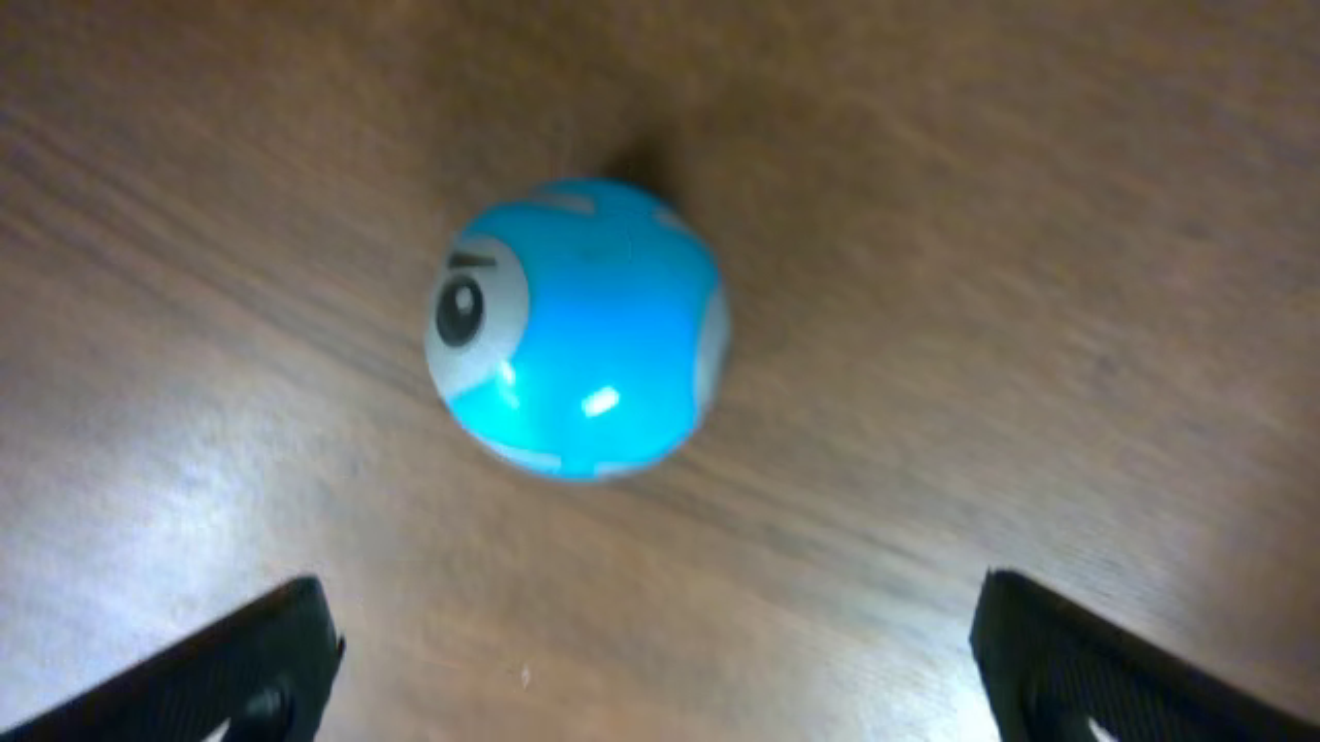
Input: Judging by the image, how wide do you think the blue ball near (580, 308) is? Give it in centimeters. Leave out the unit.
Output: 5.5
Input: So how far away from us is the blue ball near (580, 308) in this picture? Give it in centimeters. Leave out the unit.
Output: 11.5
